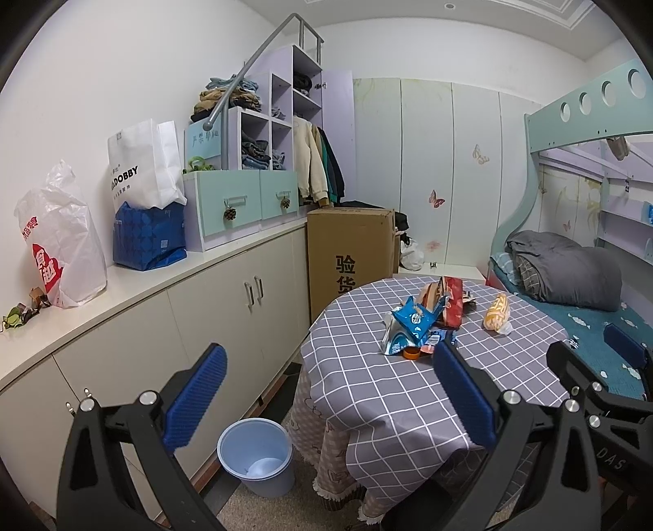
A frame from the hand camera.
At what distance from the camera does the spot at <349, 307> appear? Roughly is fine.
about 57cm
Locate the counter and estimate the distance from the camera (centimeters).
<136, 284>, 54cm
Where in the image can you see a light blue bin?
<257, 454>
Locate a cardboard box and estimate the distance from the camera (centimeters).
<351, 249>, 131cm
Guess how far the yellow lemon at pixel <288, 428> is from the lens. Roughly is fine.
yellow lemon not visible
